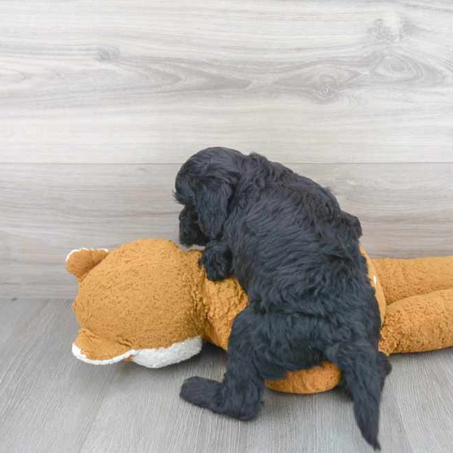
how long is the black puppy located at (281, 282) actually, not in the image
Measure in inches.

about 16.2 in

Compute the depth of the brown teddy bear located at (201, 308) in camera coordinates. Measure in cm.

about 82.0 cm

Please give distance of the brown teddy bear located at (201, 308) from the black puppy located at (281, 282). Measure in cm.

about 15.3 cm

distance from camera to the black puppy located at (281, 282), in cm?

about 71.9 cm

